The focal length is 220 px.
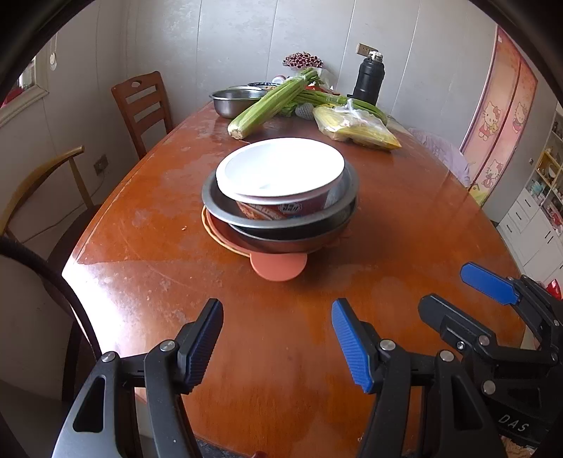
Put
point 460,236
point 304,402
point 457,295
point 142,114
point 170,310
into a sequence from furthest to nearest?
1. point 142,114
2. point 460,236
3. point 457,295
4. point 170,310
5. point 304,402

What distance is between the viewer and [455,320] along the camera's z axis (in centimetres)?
8.0

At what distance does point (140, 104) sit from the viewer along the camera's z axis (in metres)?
0.718

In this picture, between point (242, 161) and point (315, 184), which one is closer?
point (315, 184)

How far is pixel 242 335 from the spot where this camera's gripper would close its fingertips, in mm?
57

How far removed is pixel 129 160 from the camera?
1.046m

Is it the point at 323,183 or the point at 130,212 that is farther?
the point at 130,212

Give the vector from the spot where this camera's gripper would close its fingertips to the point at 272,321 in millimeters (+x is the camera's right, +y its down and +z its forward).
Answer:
(-5, 28, 43)

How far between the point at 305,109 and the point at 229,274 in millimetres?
525

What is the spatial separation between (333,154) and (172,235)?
0.608 feet

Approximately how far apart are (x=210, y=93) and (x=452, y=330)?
4.372 ft

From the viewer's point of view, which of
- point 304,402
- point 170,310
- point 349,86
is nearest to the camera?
point 304,402

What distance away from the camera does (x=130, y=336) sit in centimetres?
14.3

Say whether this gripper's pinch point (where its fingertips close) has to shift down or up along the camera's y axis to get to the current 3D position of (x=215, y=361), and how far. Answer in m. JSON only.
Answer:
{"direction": "down", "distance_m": 0.055}

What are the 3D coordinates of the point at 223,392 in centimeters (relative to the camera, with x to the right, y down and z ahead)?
(-4.1, 10.9, 13.0)

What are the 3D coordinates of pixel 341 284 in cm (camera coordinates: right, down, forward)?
(6.2, 3.7, 20.5)

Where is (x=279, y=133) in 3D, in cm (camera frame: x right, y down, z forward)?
(0.0, -25.1, 43.5)

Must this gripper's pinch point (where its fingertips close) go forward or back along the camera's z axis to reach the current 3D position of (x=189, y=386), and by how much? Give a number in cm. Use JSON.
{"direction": "back", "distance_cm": 6.9}

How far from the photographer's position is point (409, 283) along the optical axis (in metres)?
0.214

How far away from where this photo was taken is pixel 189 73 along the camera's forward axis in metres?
0.826

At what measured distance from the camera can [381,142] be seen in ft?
1.421

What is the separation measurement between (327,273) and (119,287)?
0.694ft

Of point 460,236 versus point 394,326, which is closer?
point 394,326

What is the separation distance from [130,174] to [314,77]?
558 mm

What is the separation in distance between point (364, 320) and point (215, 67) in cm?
127.9

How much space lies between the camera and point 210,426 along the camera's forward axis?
11.0 centimetres

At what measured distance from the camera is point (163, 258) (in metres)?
0.199
